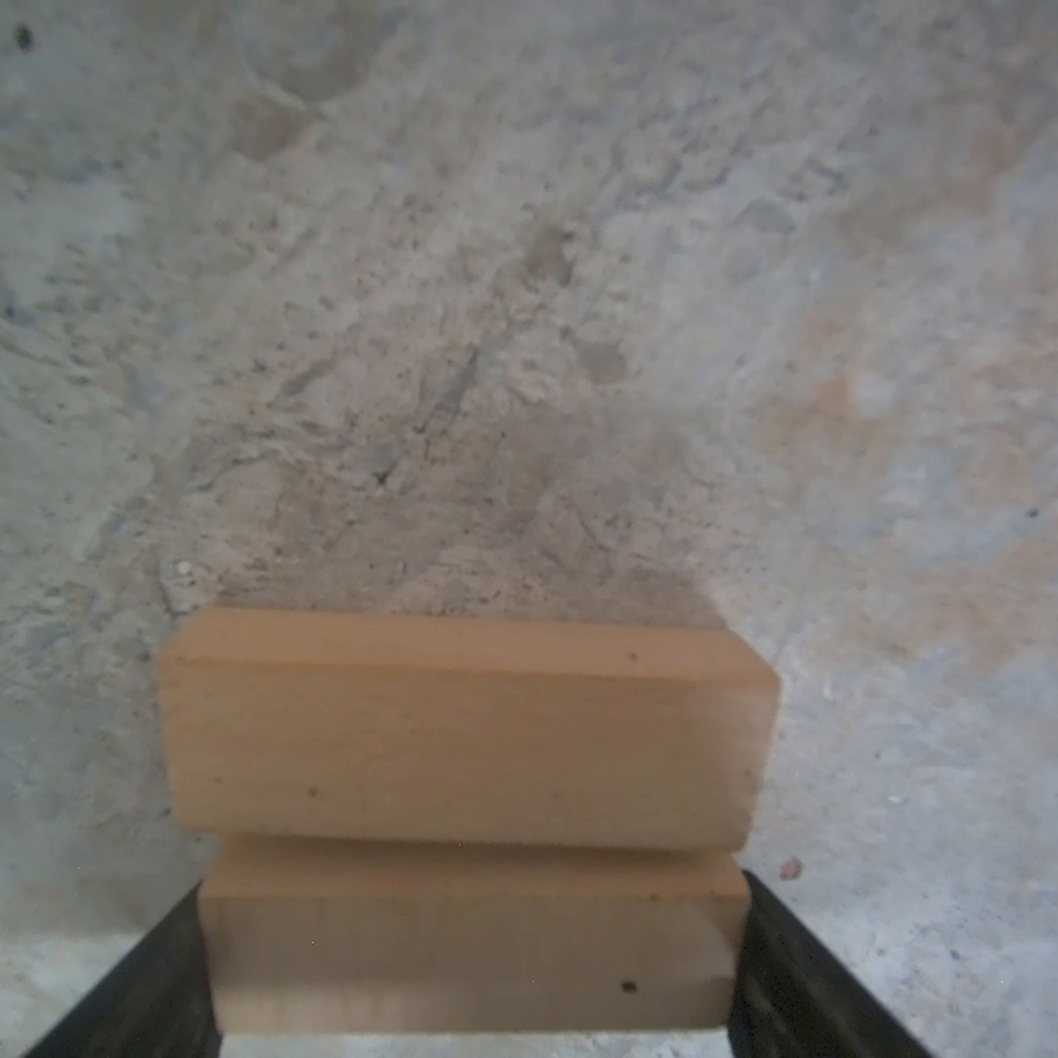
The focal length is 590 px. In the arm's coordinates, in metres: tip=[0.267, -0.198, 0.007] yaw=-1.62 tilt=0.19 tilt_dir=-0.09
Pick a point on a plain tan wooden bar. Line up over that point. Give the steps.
Plain tan wooden bar: pixel (473, 953)
Going straight down, the gripper lands at: (457, 907)
Gap right in the picture ~ 0.002 m
Gap up in the picture ~ 0.007 m (as if seen from straight overhead; perspective puts the point's pixel below the landing spot)
Picture right, in the arm's axes = (cos(yaw), sin(yaw)) = (cos(-1.62), sin(-1.62)) = (-0.049, -0.999)
Picture up, in the arm's axes = (-sin(yaw), cos(yaw)) = (0.999, -0.049)
Move = gap right * picture right + gap up * picture up = 0.002 * (-0.049, -0.999) + 0.007 * (0.999, -0.049) = (0.007, -0.002) m
Target = tip + move = (0.267, -0.198) + (0.007, -0.002) = (0.274, -0.200) m
Distance to move = sqrt(0.007**2 + (-0.002)**2) = 0.007 m
Lined up to begin with (within 0.02 m)? 0.007 < 0.02, so yes
